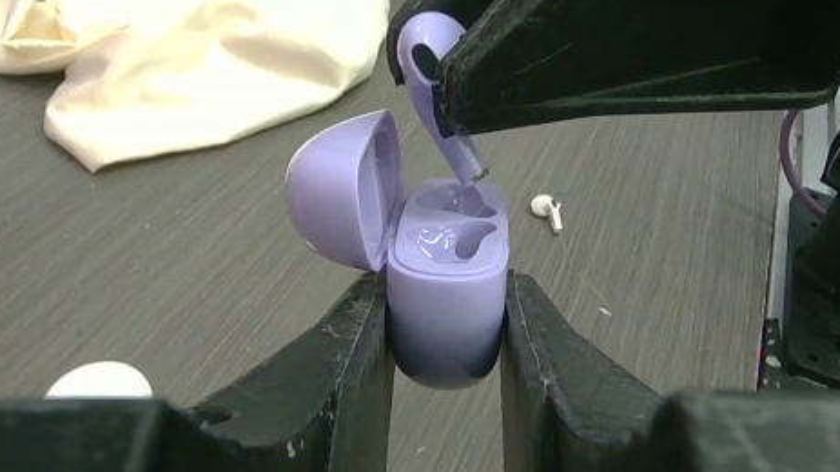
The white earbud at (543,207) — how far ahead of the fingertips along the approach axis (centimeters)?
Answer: About 23.6 centimeters along the axis.
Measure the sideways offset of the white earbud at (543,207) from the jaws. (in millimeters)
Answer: Just about 66 millimeters to the right.
